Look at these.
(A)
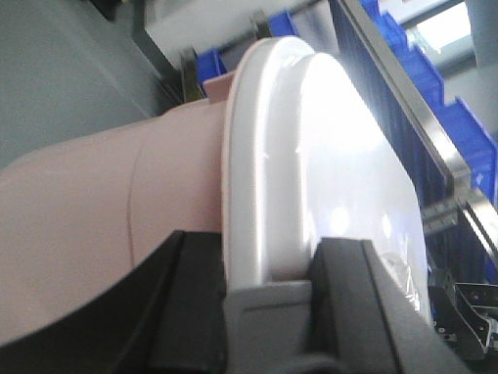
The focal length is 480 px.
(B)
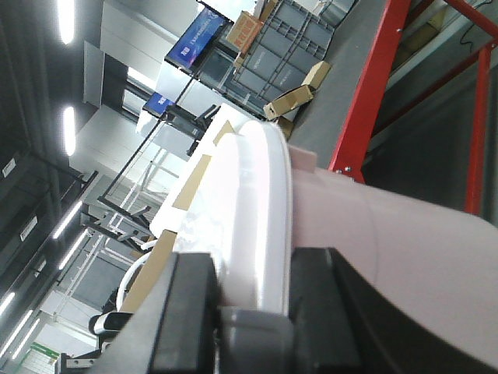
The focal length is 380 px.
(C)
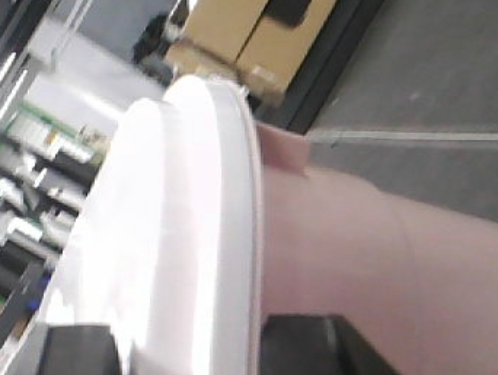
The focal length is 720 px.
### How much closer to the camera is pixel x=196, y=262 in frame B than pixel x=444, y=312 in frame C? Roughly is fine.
3 inches

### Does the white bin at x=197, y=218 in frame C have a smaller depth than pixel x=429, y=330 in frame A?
no

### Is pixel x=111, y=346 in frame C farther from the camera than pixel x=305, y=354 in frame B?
yes

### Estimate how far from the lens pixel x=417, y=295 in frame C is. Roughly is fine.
7 inches

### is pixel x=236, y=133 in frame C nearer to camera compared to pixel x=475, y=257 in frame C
yes

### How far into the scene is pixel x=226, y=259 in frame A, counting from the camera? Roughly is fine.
4 inches

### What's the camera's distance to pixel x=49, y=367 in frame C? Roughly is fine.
4 inches

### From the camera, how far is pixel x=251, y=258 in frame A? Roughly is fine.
4 inches

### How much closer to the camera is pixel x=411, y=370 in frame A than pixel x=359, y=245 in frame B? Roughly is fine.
3 inches

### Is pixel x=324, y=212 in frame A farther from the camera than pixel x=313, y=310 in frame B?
yes

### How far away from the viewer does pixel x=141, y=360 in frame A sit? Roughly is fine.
3 inches

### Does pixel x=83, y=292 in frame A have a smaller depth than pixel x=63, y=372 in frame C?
no

